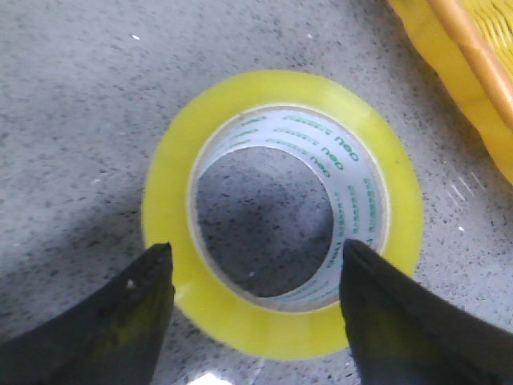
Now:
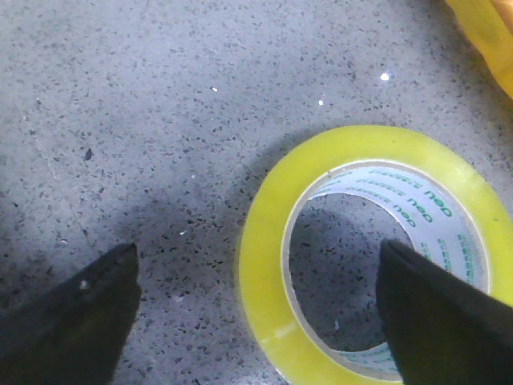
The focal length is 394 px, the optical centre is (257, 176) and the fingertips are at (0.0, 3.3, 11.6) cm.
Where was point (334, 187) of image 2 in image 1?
[253, 137]
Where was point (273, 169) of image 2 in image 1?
[184, 109]
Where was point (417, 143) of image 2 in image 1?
[327, 90]
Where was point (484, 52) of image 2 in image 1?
[402, 16]
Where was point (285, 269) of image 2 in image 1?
[191, 207]
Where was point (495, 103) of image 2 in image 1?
[412, 66]
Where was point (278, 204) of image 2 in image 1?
[189, 144]
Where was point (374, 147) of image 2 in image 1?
[286, 91]
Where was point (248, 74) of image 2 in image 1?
[172, 24]
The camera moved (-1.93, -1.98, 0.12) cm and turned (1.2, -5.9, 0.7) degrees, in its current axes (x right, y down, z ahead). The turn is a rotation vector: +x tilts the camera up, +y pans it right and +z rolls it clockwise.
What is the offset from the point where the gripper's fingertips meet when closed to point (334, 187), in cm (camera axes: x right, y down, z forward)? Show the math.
Same point in image 1: (253, 137)
Lens distortion: small
Corrected for the turn = (253, 137) rotated by (-1.2, 5.9, -0.7) degrees = (293, 145)
Parallax in y = 145 - 187 = -42 px
Pixels from centre = 145 - 176 = -31 px
Depth = (focal length · move down - pixels from centre · move ahead) / parallax = (394 · (-1.98) - (-31) · 0.12) / (-42) = (-780.12 - (-3.72)) / (-42) = -776.4 / (-42) = 18.5 cm
Right of the camera = (x - centre x) · depth / focal length = (334 - 257) · 18.5 / 394 = 3.6 cm
Down from the camera = (y - centre y) · depth / focal length = (187 - 176) · 18.5 / 394 = 0.5 cm
From the fingertips = (right, down, depth) - fingertips = (3.6, 0.5, 18.5) - (0.0, 3.3, 11.6) = (3.6, -2.8, 6.9) cm
If I closed now, would that point be between the fingertips? no
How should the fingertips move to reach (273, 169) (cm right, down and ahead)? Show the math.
Same point in image 1: (184, 109)
Lens distortion: small
Corrected for the turn = (184, 109) rotated by (-1.2, 5.9, -0.7) degrees = (225, 119)
Parallax in y = 119 - 169 = -50 px
Pixels from centre = 119 - 176 = -57 px
Depth = (focal length · move down - pixels from centre · move ahead) / parallax = (394 · (-1.98) - (-57) · 0.12) / (-50) = (-780.12 - (-6.84)) / (-50) = -773.28 / (-50) = 15.5 cm
Right of the camera = (x - centre x) · depth / focal length = (273 - 257) · 15.5 / 394 = 0.6 cm
Down from the camera = (y - centre y) · depth / focal length = (169 - 176) · 15.5 / 394 = -0.3 cm
From the fingertips = (right, down, depth) - fingertips = (0.6, -0.3, 15.5) - (0.0, 3.3, 11.6) = (0.6, -3.6, 3.9) cm
If I closed now, would that point be between the fingertips? no
